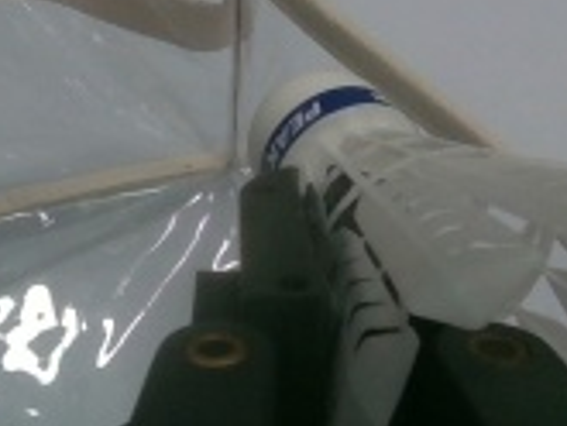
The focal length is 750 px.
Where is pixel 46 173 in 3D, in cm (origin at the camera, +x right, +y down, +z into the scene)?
(-10.8, -1.8, 33.3)

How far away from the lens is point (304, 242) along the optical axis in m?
0.091

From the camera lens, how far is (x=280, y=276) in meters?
0.083

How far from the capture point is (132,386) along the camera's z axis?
0.317 m

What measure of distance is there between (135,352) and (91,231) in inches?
2.24

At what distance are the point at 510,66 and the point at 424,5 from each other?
6.1 centimetres

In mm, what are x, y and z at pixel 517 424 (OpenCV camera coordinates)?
(19, 18, 64)

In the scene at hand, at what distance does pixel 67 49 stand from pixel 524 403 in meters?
0.326

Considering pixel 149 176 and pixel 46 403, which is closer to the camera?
pixel 46 403

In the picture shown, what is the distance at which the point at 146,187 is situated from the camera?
0.342 meters

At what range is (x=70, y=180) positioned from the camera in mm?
328

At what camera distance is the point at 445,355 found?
7.5cm

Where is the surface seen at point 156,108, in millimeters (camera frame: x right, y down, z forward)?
(-62, -51, 357)

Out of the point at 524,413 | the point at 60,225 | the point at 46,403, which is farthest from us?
the point at 60,225

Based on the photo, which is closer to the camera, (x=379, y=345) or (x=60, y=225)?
(x=379, y=345)

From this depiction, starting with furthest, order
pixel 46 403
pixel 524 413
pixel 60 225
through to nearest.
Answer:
pixel 60 225 → pixel 46 403 → pixel 524 413

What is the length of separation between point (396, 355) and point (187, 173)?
0.277 metres

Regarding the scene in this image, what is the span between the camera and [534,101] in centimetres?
42.9

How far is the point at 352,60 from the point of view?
156mm

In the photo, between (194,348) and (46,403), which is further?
(46,403)

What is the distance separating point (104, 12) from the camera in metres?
0.210

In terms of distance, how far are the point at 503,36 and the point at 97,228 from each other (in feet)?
0.851

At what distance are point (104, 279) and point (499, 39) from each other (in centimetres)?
26.5
